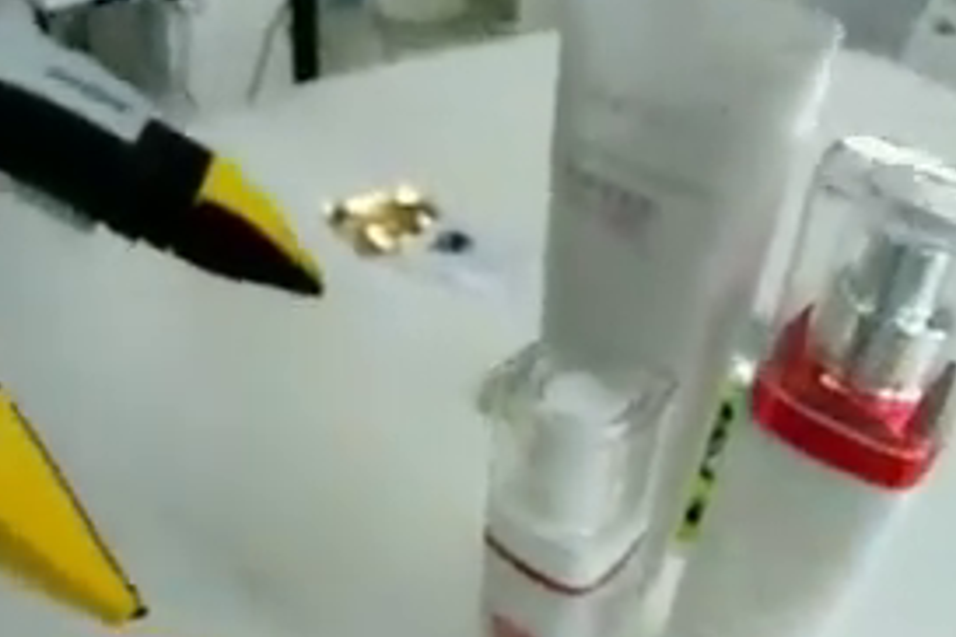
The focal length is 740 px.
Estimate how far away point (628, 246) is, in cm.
14.7
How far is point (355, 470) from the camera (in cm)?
26.9
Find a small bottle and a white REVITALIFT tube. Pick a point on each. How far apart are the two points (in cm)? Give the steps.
Small bottle: at (572, 453), depth ~ 13.0 cm
White REVITALIFT tube: at (688, 96), depth ~ 12.8 cm
Offset across the image ~ 6.7 cm
Depth offset = 13.0 - 12.8 = 0.2 cm
Straight-line distance = sqrt(offset across the image**2 + depth offset**2) = sqrt(6.7**2 + 0.2**2) = 6.7 cm
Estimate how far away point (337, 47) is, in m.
3.18
